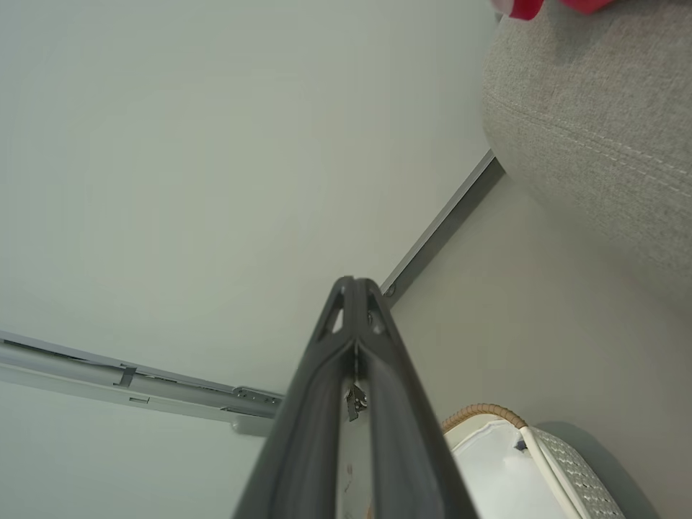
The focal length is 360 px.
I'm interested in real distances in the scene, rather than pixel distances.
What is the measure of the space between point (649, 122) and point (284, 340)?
2.550ft

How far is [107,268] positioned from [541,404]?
0.762m

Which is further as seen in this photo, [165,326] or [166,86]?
[165,326]

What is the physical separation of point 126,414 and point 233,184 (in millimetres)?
493

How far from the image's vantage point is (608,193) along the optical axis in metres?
0.208

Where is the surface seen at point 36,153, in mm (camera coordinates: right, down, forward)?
(-475, -163, 519)

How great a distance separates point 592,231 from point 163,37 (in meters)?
0.569

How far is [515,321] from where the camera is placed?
22.52 inches

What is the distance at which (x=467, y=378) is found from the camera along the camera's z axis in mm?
609

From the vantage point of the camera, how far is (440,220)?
2.392 ft

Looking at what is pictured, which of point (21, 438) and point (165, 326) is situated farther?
point (165, 326)

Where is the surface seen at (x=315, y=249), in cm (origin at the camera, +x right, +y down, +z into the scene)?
(-6.2, -2.0, 71.5)

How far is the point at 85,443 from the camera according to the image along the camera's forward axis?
0.594 metres

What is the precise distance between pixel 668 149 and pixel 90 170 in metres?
0.690

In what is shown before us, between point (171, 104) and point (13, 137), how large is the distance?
237 millimetres

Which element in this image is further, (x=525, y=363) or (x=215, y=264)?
(x=215, y=264)

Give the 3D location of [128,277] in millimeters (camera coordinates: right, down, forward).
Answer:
(-420, 36, 672)

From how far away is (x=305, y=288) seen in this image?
76.5 cm

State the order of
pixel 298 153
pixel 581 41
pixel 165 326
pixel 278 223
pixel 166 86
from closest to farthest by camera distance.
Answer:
pixel 581 41
pixel 166 86
pixel 298 153
pixel 278 223
pixel 165 326

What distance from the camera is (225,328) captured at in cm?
78.7

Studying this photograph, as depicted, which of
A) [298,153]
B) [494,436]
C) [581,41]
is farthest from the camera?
[298,153]

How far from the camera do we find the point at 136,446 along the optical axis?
2.089ft

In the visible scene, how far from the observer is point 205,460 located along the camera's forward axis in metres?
0.686
